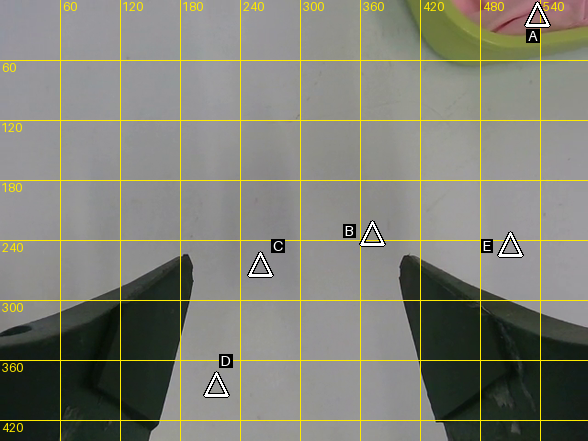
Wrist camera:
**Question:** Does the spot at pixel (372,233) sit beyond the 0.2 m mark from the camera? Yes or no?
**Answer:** Yes.

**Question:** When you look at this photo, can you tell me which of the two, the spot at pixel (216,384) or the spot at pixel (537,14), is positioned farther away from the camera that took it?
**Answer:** The spot at pixel (216,384).

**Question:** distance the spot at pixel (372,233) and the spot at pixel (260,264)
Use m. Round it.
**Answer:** Approximately 0.10 m.

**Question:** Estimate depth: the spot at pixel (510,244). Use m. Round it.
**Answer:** Approximately 0.32 m.

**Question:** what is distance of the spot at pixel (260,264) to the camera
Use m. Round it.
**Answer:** Approximately 0.32 m.

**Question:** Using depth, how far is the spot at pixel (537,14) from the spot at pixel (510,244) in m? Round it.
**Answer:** Approximately 0.18 m.

